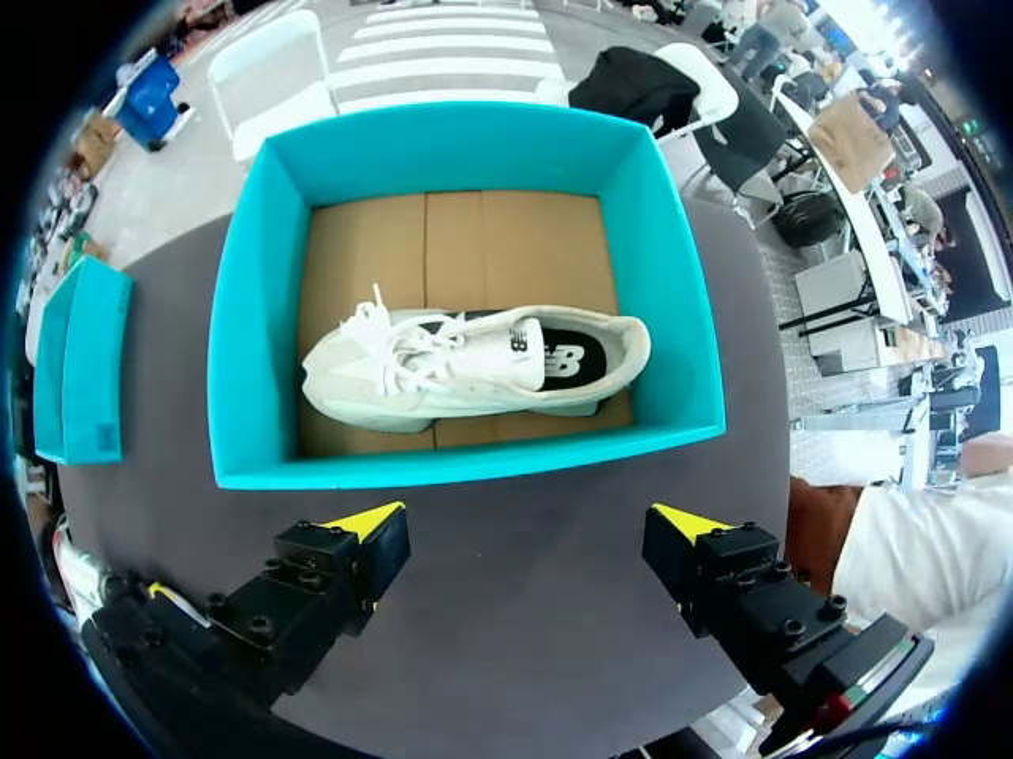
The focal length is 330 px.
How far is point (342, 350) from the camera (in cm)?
23.3
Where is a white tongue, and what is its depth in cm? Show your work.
Position in the image: (504, 354)
Edge pixels: (450, 354), (543, 354)
Span in pixels = 543 - 450 = 93 px
Actual span ≈ 6.5 cm
Depth = focal length · actual span / span in pixels = 330 · 6.5 / 93 = 23.1 cm
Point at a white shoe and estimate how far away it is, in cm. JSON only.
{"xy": [391, 372], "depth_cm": 22.3}
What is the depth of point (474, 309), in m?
0.326
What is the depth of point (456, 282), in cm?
32.4
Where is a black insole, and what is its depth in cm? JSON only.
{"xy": [575, 356], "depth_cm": 27.7}
